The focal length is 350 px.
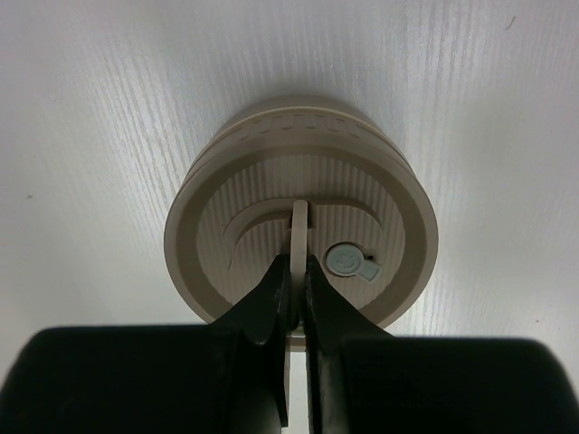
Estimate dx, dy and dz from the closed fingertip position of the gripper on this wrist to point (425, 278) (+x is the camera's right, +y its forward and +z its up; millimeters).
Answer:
(56, 4, -8)

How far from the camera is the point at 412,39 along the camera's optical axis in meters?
0.165

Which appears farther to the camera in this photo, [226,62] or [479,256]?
[479,256]

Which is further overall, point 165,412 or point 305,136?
point 305,136

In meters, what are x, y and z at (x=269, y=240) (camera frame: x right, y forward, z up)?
(-0.010, 0.140, -0.009)

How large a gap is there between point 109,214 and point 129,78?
84mm

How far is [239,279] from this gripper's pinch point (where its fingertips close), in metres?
0.026

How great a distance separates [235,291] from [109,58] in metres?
0.127

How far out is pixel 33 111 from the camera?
0.181 meters

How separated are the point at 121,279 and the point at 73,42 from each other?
147 millimetres

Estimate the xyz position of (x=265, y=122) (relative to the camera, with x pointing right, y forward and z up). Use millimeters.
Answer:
(-10, 128, 35)

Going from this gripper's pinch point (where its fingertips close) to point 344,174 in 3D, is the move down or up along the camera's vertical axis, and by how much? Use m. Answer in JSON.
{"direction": "up", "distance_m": 0.035}

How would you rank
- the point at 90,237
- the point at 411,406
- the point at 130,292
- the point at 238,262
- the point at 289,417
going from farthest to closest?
the point at 289,417 → the point at 130,292 → the point at 90,237 → the point at 238,262 → the point at 411,406

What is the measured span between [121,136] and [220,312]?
109 millimetres

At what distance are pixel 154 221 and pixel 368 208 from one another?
0.456ft

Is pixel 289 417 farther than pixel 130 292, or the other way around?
pixel 289 417

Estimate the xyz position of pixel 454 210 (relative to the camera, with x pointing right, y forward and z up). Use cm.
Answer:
(9.7, 21.3, 0.4)

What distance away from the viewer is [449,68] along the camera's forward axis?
0.562 ft

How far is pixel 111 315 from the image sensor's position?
0.258 metres

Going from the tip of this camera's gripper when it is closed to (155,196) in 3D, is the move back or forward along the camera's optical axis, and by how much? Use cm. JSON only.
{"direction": "forward", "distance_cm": 5.8}

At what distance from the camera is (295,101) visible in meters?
0.169

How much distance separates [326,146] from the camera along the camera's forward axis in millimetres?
125

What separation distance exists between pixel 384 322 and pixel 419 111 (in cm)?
10.7

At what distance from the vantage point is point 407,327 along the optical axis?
26.5cm

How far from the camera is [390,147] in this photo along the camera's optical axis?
13.5 cm

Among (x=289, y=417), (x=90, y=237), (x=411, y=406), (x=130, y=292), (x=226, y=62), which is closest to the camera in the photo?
(x=411, y=406)

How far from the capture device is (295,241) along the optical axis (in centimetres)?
12.5
